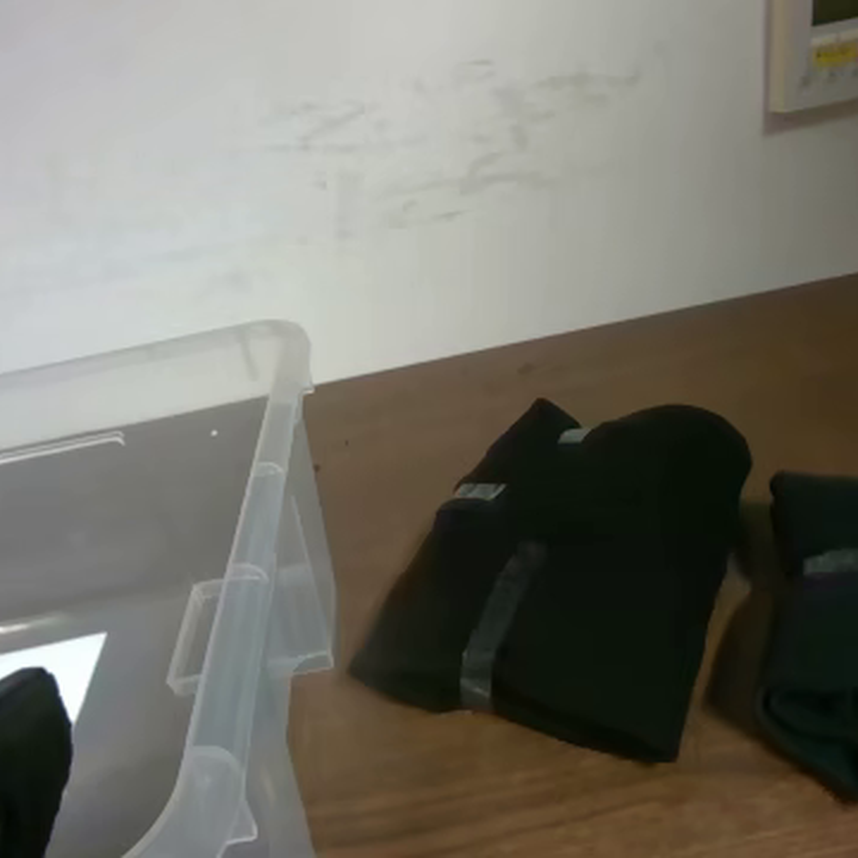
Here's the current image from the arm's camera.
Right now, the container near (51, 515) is 0.35 meters from the gripper tips.
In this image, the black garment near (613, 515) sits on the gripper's right.
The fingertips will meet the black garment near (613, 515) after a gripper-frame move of 0.08 meters to the right, 0.10 meters down and 0.22 meters forward.
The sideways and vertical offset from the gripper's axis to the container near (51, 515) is 0.19 meters to the left and 0.13 meters down.
